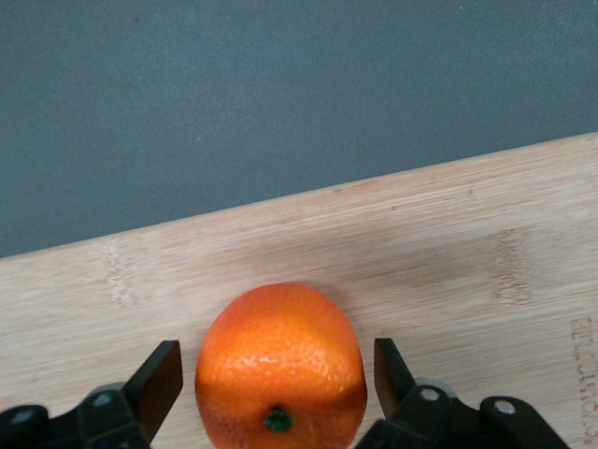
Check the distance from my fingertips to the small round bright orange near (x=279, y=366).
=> About 4.5 centimetres
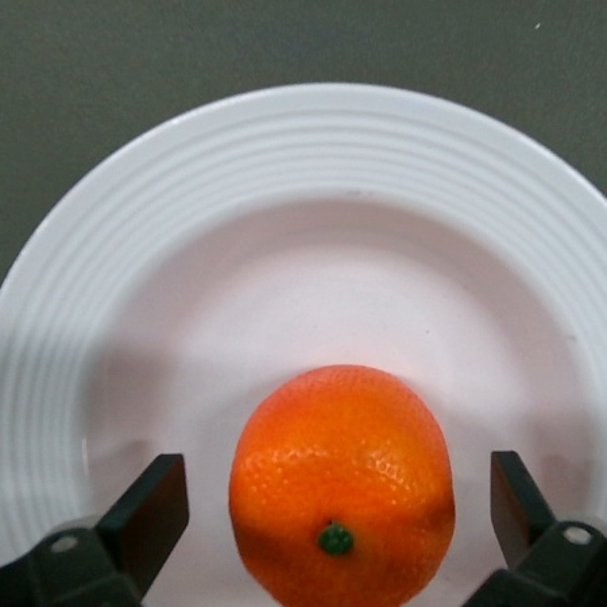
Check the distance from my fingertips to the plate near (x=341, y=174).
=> About 9.7 centimetres
